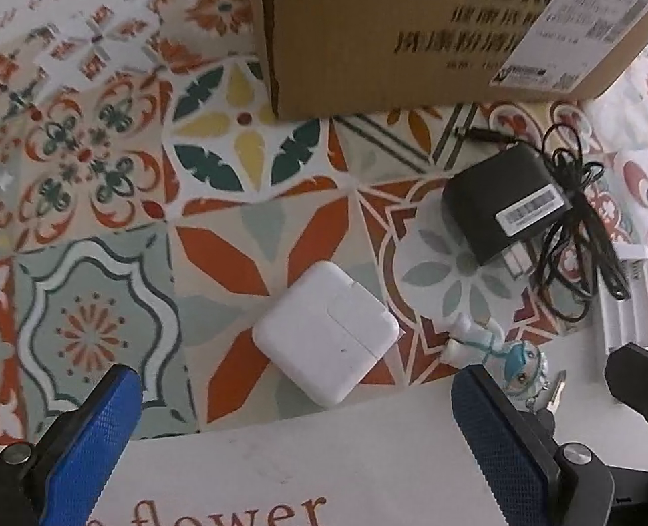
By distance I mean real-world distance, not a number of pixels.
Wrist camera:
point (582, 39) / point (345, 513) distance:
10.4 in.
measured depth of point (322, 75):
6.8 in.
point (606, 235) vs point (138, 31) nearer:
Point (606, 235).
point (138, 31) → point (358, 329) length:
9.3 in.
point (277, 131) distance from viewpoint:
8.1 in.
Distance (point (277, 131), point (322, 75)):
1.7 in.
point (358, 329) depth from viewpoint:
6.0 in.
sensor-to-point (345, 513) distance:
6.2 in.
